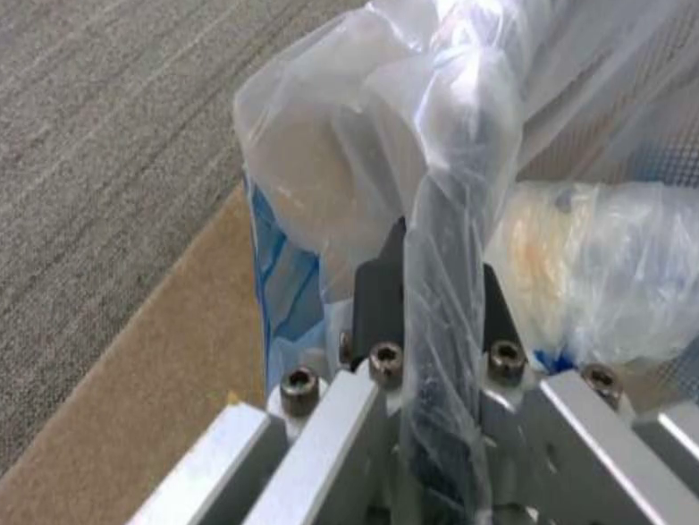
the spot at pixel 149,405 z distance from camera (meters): 0.424
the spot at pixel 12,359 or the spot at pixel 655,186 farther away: spot at pixel 12,359
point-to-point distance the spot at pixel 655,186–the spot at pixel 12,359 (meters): 0.516
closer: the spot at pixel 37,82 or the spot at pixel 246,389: spot at pixel 246,389
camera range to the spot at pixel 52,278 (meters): 0.454
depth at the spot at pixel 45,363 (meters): 0.424
